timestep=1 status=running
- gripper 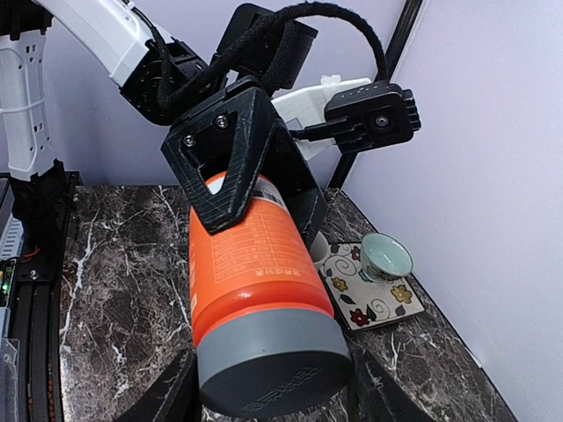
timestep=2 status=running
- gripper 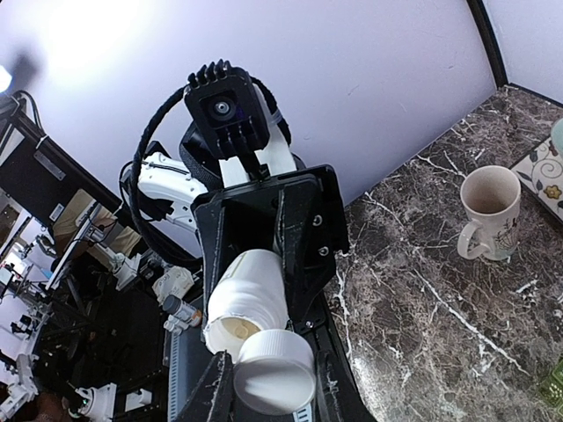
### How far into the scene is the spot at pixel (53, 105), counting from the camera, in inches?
about 20.2 in

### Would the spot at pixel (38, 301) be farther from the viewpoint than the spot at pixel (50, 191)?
yes

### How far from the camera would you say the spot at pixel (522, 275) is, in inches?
about 13.8 in

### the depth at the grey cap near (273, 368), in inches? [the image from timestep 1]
about 2.9 in

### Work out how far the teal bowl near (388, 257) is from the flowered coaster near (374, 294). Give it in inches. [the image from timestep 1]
about 3.6 in

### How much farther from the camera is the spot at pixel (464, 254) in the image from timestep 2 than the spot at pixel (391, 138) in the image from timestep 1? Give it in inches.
7.5 in

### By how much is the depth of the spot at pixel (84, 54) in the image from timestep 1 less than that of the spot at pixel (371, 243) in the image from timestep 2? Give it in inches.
6.6 in

